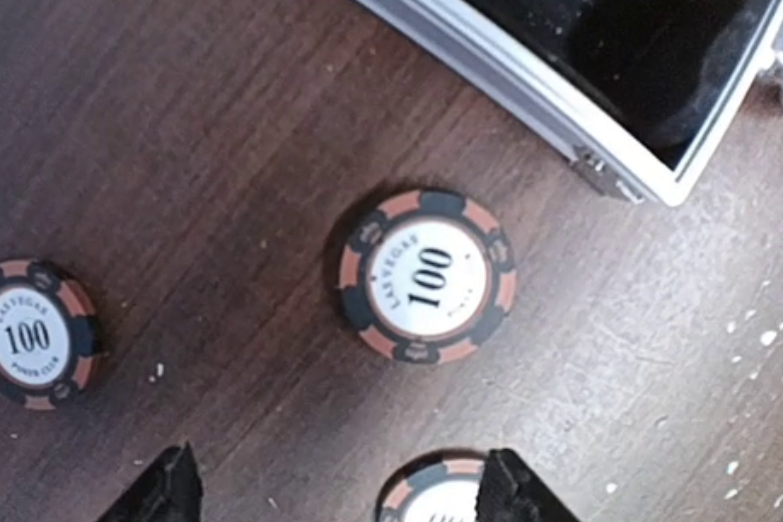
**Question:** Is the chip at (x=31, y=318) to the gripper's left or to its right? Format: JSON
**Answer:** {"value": "left"}

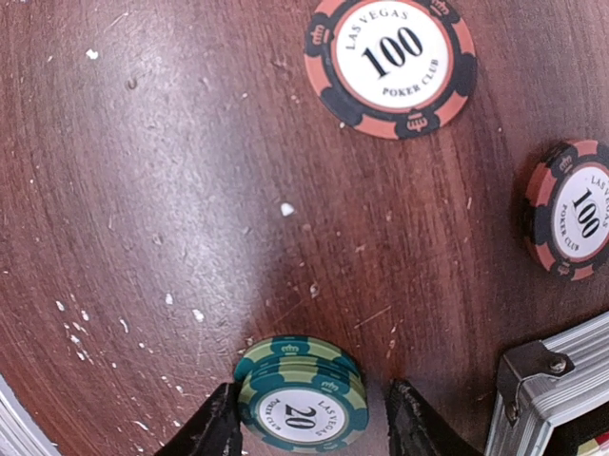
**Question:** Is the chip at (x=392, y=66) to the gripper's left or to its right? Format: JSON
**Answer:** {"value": "right"}

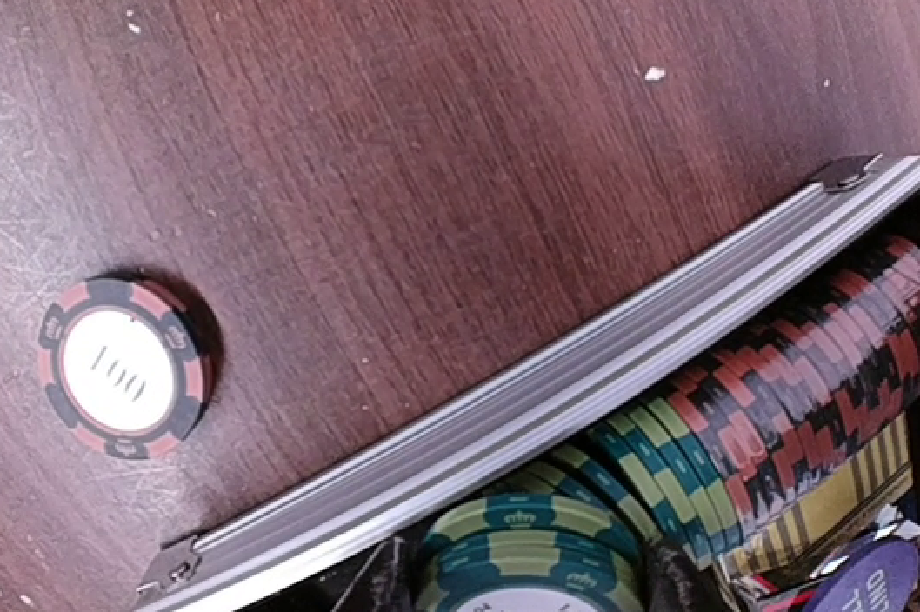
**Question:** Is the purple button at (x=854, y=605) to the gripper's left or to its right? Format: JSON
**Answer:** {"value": "right"}

